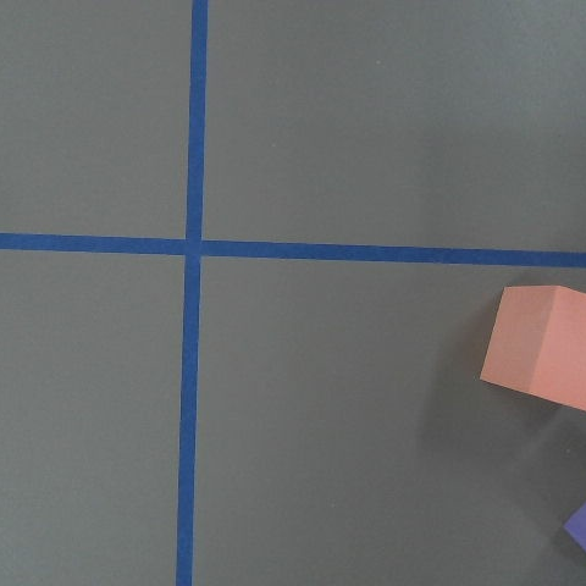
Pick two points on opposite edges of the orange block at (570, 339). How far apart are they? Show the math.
Physical size ≈ 6.1 cm
Edge pixels: (553, 401), (584, 294)
Size in pixels = √((584 − 553)² + (401 − 294)²) = 111 px
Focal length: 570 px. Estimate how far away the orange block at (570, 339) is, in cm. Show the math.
Depth = focal length × physical size ÷ size in pixels = 570 × 6.1 ÷ 111 = 31.3 cm
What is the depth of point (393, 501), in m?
0.365
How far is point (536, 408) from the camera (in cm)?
37.0
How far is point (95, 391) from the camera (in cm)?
35.5
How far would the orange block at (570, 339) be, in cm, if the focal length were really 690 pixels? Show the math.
Depth = focal length × physical size ÷ size in pixels = 690 × 6.1 ÷ 111 = 37.9 cm
